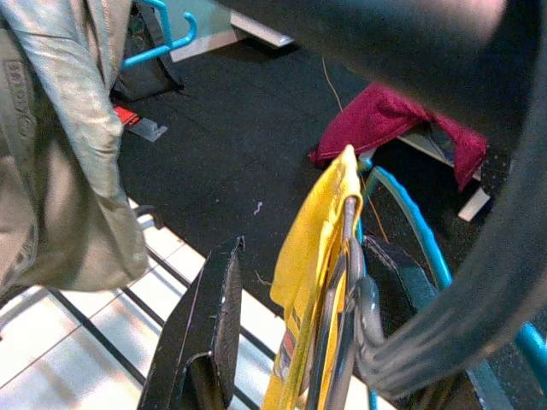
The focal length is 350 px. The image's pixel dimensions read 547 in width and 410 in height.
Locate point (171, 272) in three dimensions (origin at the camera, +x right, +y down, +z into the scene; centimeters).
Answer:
(-26.1, 18.8, 89.2)

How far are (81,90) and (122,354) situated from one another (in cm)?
76.3

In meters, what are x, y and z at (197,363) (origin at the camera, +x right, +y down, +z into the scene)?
(-0.014, 0.031, 0.066)

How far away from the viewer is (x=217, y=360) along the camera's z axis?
6.8cm

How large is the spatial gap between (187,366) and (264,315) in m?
0.922

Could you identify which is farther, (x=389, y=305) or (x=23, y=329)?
(x=23, y=329)

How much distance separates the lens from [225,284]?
0.269ft

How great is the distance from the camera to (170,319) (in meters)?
0.076

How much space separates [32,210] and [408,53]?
0.298 metres

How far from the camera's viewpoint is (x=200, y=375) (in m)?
0.066

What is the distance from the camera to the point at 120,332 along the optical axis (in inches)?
33.83

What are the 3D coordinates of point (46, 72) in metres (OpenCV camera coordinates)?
(-0.152, -0.086, 0.233)

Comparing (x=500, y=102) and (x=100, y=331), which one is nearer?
(x=500, y=102)

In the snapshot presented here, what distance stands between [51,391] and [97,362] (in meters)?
0.098

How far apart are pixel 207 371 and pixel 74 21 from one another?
27.1cm

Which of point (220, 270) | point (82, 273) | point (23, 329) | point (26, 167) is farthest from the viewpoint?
point (23, 329)

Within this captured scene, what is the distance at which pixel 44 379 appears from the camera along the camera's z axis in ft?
2.531

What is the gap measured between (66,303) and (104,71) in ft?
2.527

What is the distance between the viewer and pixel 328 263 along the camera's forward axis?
10.7 centimetres

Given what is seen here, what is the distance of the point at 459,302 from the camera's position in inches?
2.31

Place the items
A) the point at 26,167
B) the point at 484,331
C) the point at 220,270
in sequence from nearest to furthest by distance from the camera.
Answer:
the point at 484,331 < the point at 220,270 < the point at 26,167

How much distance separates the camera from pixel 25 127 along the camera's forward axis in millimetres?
246

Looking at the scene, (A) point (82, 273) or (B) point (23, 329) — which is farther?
(B) point (23, 329)
